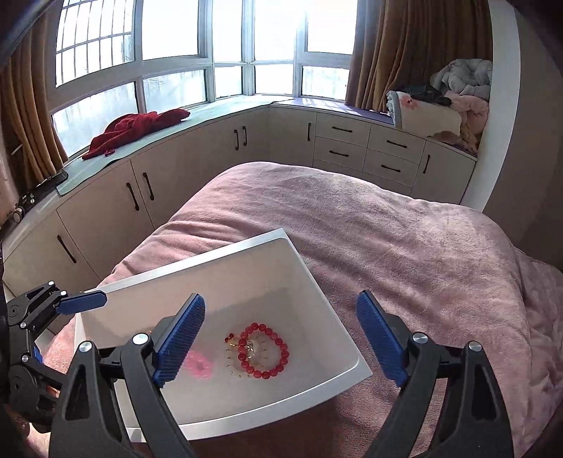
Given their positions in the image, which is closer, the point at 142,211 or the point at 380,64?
the point at 142,211

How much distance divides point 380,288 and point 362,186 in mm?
269

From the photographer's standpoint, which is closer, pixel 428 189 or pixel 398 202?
pixel 398 202

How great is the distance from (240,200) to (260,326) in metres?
0.274

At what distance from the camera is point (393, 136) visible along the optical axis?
1.088 meters

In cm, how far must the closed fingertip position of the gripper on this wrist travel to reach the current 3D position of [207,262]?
12.6

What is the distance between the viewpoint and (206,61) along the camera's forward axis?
51.05 inches

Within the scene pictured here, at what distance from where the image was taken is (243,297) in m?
0.290

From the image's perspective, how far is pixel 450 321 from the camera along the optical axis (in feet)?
0.757

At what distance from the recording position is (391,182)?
49.96 inches

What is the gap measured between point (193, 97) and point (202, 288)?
6.002 feet

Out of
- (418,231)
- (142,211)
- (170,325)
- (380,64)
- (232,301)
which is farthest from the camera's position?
(380,64)

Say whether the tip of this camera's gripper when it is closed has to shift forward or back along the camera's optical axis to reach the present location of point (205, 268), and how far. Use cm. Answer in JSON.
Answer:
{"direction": "forward", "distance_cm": 10.0}

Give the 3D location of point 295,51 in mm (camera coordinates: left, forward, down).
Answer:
(-129, 1455, -1679)

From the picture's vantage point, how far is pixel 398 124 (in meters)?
1.009

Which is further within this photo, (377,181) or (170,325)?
(377,181)

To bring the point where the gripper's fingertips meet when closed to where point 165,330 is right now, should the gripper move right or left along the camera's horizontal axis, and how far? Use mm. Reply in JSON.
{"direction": "left", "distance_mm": 53}

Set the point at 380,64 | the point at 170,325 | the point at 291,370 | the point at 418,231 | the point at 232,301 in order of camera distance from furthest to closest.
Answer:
the point at 380,64
the point at 418,231
the point at 232,301
the point at 291,370
the point at 170,325

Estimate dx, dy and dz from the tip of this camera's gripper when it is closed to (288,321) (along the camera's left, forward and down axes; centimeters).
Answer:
(-0.9, 14.5, 8.0)

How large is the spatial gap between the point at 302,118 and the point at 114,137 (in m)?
1.152

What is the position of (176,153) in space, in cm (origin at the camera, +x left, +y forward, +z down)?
(47.4, 84.8, -36.8)

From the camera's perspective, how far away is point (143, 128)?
2.623 feet

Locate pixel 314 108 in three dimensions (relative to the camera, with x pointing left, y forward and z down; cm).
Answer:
(-21.3, 123.1, -82.2)

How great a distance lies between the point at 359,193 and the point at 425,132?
0.969 metres

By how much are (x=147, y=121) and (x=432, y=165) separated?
5.308 ft

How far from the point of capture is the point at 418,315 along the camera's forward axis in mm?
258

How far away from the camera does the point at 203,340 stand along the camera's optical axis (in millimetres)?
252
